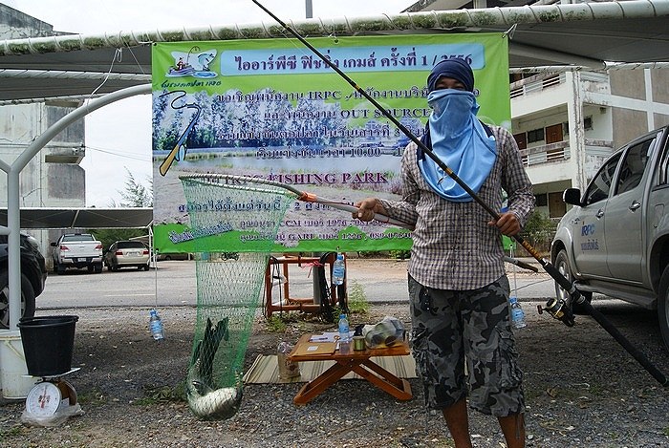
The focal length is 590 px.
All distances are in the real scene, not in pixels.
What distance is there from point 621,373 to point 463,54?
9.04ft

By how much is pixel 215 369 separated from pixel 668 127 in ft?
13.7

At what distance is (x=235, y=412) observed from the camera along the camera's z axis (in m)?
3.22

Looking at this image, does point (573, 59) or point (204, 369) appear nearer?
point (204, 369)

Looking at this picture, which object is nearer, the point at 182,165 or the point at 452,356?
the point at 452,356

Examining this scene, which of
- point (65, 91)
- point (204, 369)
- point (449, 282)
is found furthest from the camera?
point (65, 91)

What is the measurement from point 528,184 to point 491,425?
1.65 metres

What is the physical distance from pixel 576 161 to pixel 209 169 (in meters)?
20.2

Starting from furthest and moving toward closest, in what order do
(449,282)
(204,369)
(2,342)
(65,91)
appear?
(65,91)
(2,342)
(204,369)
(449,282)

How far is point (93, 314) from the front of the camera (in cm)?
934

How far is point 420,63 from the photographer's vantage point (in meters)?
4.41

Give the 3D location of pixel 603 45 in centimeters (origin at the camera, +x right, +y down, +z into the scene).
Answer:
(242, -161, 532)

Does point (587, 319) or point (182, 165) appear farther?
point (587, 319)

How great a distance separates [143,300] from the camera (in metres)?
11.6

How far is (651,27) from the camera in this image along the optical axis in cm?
478

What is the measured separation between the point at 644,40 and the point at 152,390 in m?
5.06

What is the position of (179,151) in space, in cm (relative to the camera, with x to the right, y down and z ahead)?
(-118, -55, 447)

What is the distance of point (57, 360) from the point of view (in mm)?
3852

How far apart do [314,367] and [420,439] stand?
5.89ft

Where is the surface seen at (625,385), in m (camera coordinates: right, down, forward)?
(2.12, 1.18, 4.31)

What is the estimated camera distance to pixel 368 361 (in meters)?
4.07

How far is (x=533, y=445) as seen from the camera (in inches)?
127

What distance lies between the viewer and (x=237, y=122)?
4469 mm
